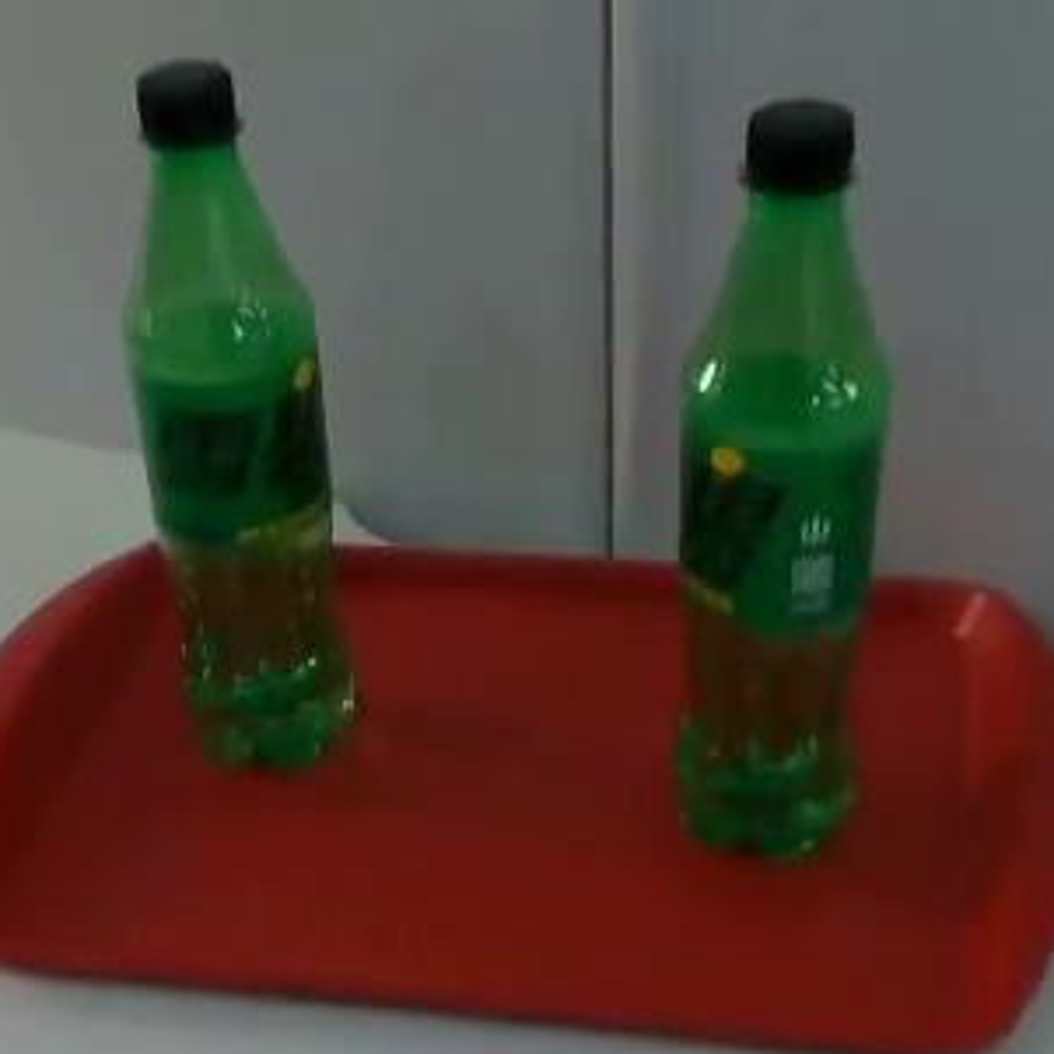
(1) Judging by the photo, is the tray near (x=484, y=852) more to the left or more to the right than the bottle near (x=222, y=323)?
A: right
B: left
Solution: A
(2) Is the bottle less wide than 2.7 cm?
A: Yes
B: No
Solution: B
(3) Down or up: in the picture, where is the tray near (x=484, y=852) compared with the bottle?
A: down
B: up
Solution: A
